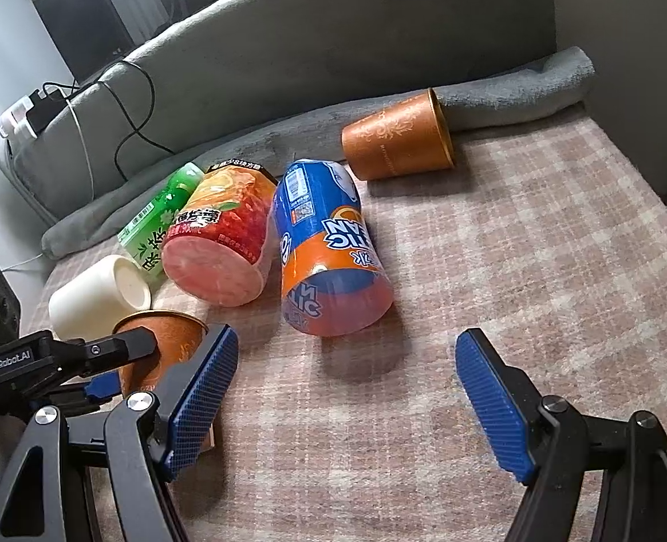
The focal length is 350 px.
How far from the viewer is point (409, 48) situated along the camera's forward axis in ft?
0.975

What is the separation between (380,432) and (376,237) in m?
0.146

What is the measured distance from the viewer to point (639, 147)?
13.67 inches

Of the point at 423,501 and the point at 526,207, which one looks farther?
the point at 526,207

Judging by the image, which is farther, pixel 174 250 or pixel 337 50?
pixel 337 50

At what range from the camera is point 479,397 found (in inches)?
3.73

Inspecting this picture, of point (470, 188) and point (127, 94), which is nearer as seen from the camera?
point (470, 188)

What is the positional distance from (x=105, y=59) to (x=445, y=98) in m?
1.070

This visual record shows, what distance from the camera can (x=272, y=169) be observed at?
360 millimetres

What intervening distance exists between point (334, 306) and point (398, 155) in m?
0.135

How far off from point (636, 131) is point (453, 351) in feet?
1.471

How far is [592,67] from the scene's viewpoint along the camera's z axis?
0.725 feet

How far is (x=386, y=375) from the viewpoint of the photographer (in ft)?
0.652

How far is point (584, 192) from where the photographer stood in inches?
8.48

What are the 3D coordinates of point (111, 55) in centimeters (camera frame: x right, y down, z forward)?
(-71.3, -65.8, 79.6)

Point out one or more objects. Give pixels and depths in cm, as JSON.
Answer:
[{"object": "pink-and-cream plaid cloth", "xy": [543, 279], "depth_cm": 19.4}, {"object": "blue-and-orange can marked ARCTIC OCEAN", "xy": [325, 250], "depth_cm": 19.0}, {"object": "rolled grey blanket", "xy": [514, 90], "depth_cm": 26.1}]

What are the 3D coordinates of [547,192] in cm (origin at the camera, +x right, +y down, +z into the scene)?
(16.4, -5.7, 23.0)

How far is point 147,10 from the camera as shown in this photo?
0.788 metres
